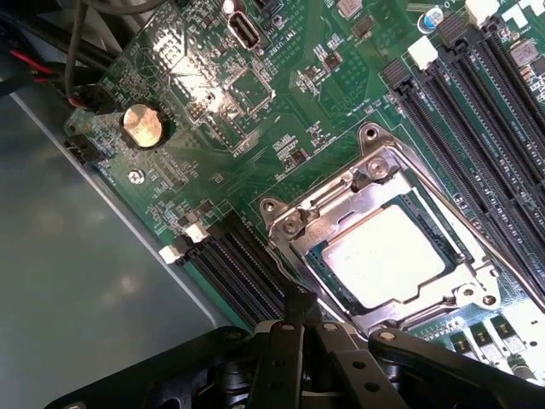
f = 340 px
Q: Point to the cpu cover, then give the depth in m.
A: 336,205, 0.145 m
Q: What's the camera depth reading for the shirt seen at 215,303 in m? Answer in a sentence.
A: This photo doesn't show any shirt.
